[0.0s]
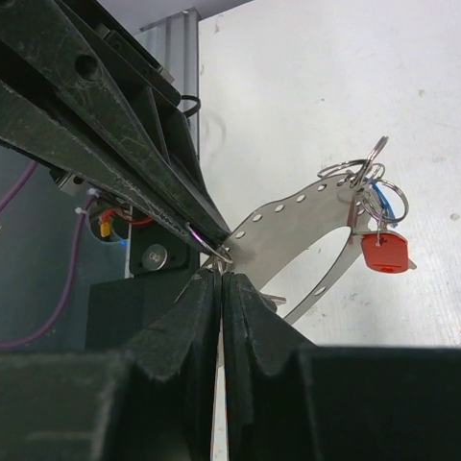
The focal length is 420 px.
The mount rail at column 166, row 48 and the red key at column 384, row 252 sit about 19.5 inches from each other.
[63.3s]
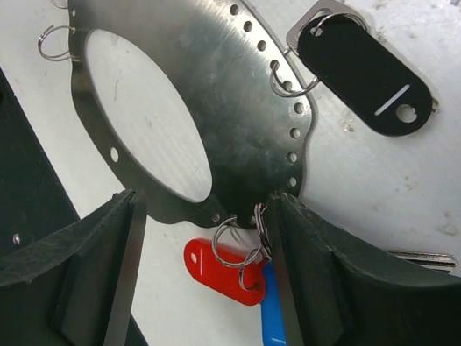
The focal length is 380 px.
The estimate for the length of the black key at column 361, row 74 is 2.0 inches.
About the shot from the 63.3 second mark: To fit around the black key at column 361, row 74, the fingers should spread 0.8 inches.
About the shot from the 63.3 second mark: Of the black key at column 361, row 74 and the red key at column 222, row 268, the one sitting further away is the red key.
